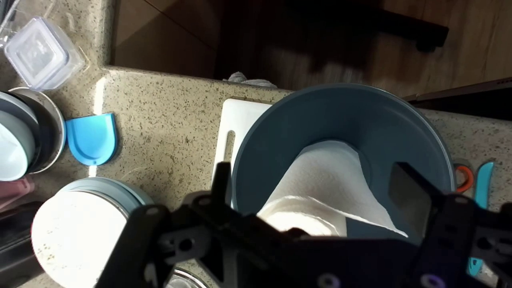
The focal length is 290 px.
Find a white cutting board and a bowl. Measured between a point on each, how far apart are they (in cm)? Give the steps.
White cutting board: pixel (242, 112), depth ≈ 54.4 cm
Bowl: pixel (17, 138), depth ≈ 50.8 cm
Gap across the image ≈ 39.1 cm
Depth gap = 54.4 − 50.8 = 3.6 cm
Total distance = √(gap across the image² + depth gap²) = √(39.1² + 3.6²) = 39.3 cm
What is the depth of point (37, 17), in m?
0.544
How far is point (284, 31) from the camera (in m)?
1.346
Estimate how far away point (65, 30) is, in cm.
59.7
